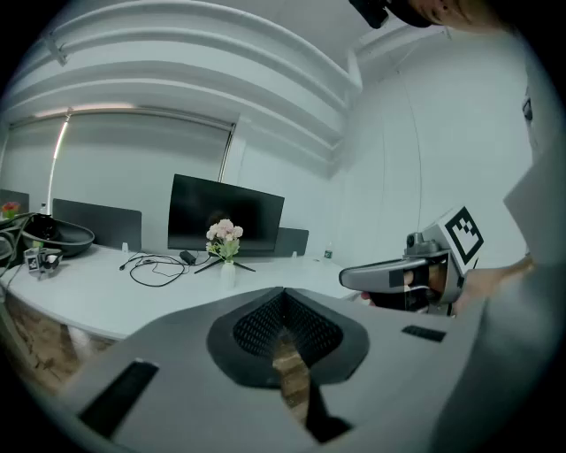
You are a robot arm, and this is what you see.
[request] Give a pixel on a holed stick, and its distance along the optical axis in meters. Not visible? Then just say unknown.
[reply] unknown
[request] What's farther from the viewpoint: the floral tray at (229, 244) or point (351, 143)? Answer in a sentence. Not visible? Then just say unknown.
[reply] unknown
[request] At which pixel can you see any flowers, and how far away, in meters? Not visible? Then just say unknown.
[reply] (223, 233), 0.50 metres
